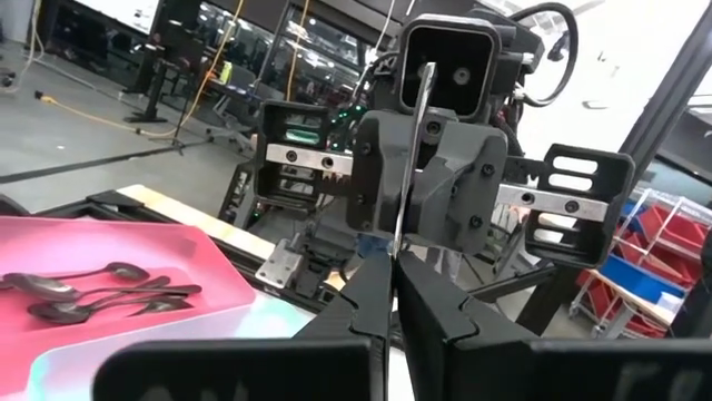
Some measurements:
I want to know how far the spot at pixel [59, 158] is from the spot at pixel [224, 191]. In m, please.
Answer: Approx. 1.16 m
Range to the spot at pixel [224, 191] in m?
Answer: Approx. 3.21 m
So which is further, the spot at pixel [51, 70] or the spot at pixel [652, 312]?
Answer: The spot at pixel [51, 70]
Please determine whether the spot at pixel [474, 302] is closer to the camera than the spot at pixel [668, 98]. Write 1 for yes and 0 for no.
Answer: 1
Compute the norm of the vector from the spot at pixel [652, 312] to the spot at pixel [668, 98]. In m, please.
Answer: Approx. 3.14 m
